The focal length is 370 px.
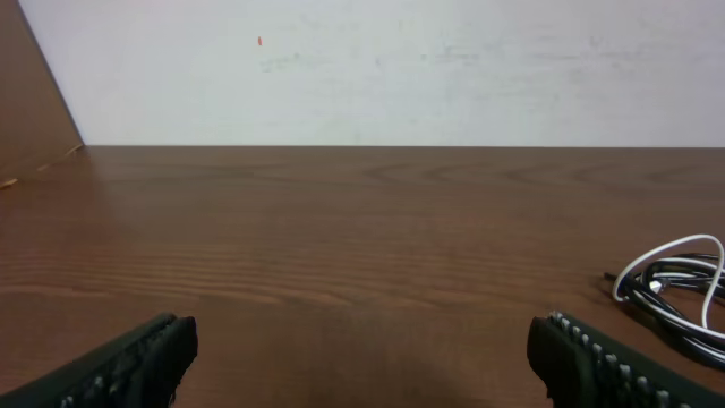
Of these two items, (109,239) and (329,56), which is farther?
(329,56)

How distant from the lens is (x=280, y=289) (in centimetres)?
34.2

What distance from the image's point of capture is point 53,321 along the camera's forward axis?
0.32m

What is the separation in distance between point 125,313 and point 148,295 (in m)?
0.02

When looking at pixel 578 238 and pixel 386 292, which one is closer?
pixel 386 292

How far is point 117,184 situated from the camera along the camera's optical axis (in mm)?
527

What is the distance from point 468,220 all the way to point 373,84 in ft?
0.89

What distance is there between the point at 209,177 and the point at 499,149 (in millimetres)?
453

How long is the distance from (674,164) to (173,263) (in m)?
0.68

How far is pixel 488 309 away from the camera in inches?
12.39

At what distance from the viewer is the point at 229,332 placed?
0.30 meters

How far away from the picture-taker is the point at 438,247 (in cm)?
38.8

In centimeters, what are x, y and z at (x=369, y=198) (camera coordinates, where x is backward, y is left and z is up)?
(-47.5, -0.6, 0.7)

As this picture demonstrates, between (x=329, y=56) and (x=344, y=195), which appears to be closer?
(x=344, y=195)

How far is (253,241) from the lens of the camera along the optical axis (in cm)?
40.4

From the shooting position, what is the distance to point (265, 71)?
0.57 meters

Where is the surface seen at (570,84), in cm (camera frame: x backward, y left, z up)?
(-55.3, -31.1, 18.2)
